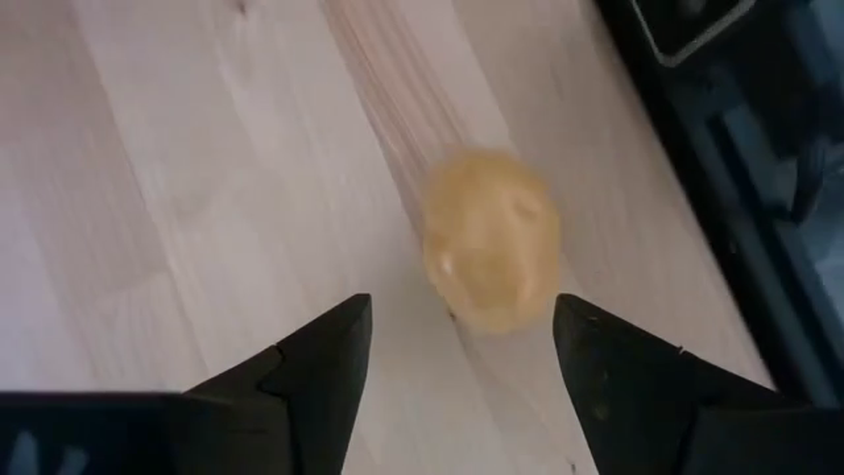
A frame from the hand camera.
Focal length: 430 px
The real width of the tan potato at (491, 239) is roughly 4 cm.
